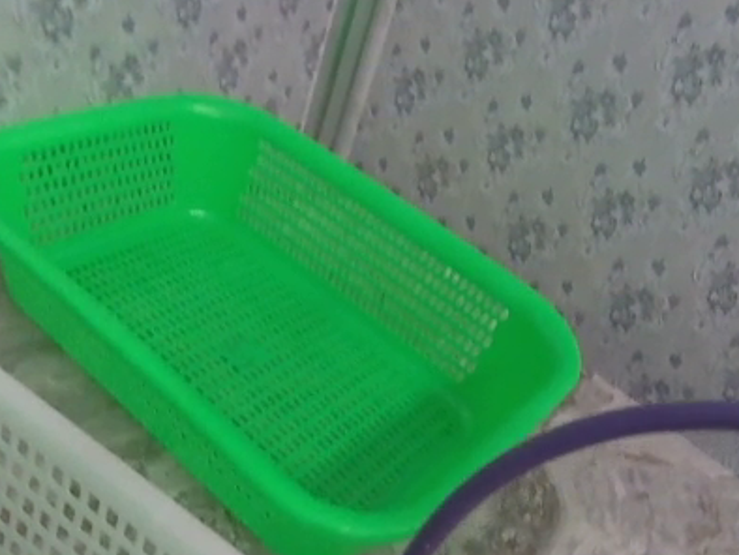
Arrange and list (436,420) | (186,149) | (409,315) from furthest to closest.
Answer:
(186,149) > (409,315) > (436,420)

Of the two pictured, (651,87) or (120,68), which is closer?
(120,68)

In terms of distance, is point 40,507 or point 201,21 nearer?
point 40,507

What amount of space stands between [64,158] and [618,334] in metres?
0.49

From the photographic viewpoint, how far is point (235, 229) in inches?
24.47

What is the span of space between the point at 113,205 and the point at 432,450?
0.992 feet

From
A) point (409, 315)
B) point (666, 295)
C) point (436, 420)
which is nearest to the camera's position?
point (436, 420)

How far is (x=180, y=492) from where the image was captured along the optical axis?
414 mm

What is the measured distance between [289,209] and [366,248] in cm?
7.7

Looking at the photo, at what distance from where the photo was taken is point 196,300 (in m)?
0.54

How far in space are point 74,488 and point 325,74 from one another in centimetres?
55.3

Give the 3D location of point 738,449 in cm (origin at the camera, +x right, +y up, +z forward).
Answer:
(32.2, -15.1, 64.5)

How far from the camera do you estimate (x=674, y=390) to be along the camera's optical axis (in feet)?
2.20

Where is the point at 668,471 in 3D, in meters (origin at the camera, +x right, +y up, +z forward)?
(0.228, -0.148, 0.559)

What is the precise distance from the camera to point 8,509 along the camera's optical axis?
317 mm

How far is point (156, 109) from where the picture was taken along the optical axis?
56.5 centimetres

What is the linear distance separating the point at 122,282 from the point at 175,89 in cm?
18.3

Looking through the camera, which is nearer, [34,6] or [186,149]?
[34,6]

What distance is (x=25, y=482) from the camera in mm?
309

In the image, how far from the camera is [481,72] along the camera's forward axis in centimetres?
69.4

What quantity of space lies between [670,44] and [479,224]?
0.762 feet

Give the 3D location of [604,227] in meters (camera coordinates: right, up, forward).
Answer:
(0.207, 0.043, 0.666)

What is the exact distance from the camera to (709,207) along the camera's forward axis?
1.995 ft
